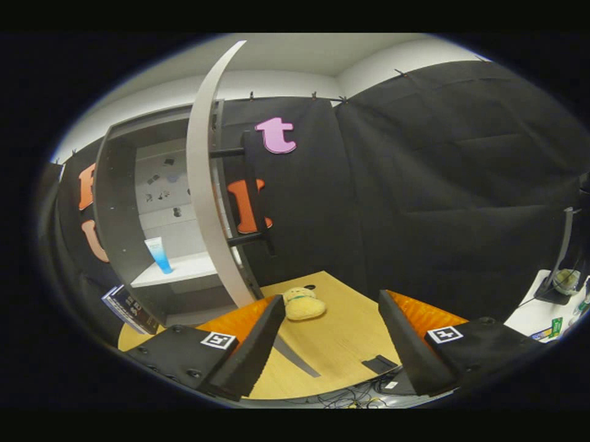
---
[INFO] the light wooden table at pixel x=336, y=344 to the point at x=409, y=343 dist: 56.7 centimetres
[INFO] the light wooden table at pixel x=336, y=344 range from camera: 49.8 centimetres
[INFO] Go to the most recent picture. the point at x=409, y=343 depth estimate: 6.7 centimetres
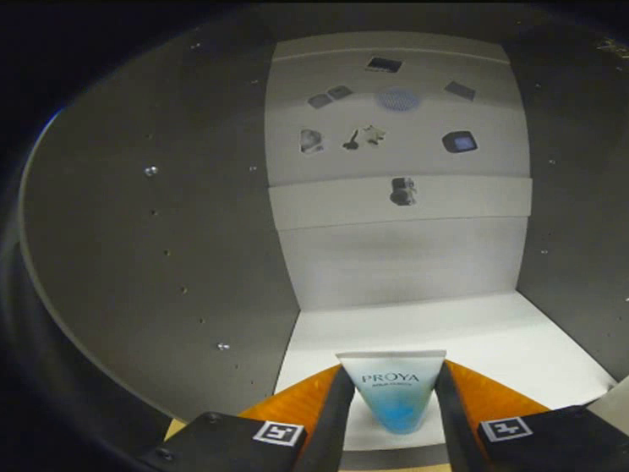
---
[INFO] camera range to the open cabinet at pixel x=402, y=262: 41.7 centimetres
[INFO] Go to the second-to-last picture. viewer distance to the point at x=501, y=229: 54.4 centimetres
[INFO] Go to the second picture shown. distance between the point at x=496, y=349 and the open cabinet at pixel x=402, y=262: 21.2 centimetres
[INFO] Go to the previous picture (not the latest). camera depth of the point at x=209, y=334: 7.7 centimetres
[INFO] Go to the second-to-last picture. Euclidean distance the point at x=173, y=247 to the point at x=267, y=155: 82.6 centimetres
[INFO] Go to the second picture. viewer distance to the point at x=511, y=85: 29.2 centimetres
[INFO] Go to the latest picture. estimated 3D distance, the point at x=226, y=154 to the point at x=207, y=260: 13.6 centimetres
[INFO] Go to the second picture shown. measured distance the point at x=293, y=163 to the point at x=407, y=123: 17.9 centimetres
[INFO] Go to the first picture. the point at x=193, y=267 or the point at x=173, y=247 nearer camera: the point at x=193, y=267
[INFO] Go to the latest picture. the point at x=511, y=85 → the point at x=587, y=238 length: 30.3 centimetres
